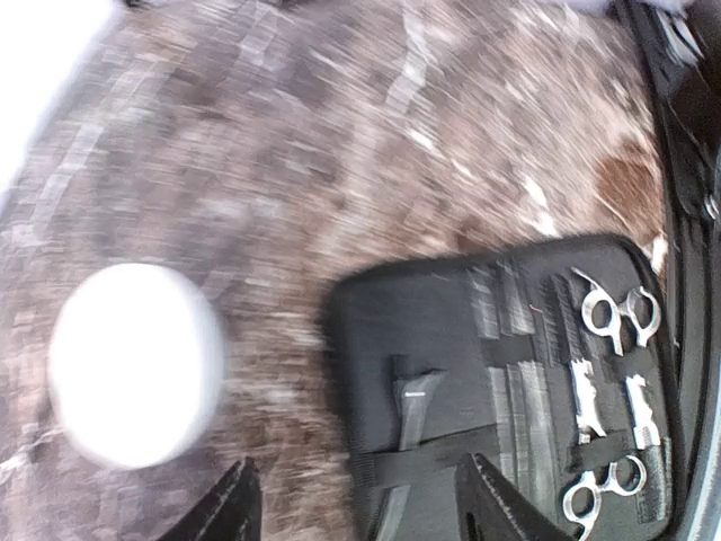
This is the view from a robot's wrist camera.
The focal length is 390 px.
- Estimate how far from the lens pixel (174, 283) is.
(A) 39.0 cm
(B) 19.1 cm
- B
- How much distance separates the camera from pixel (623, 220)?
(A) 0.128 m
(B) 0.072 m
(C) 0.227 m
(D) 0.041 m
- C
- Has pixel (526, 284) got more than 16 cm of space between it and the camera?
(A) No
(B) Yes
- B
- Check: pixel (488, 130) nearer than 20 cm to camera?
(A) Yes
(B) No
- B
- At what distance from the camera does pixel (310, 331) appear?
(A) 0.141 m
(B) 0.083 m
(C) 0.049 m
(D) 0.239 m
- D
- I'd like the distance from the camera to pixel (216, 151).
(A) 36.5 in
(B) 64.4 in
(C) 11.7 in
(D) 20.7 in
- C
